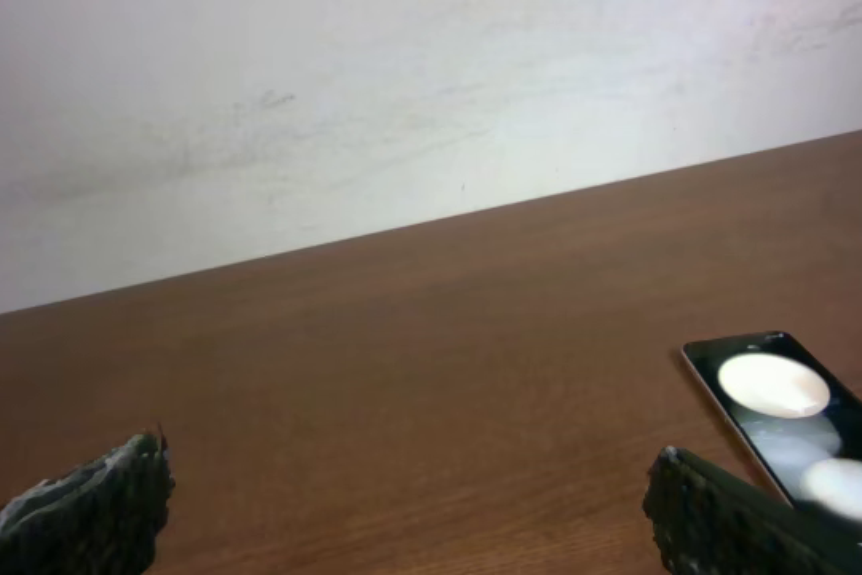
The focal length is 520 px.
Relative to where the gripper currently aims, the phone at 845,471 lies 213 mm right and 123 mm down.
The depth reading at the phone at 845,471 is 256 mm.
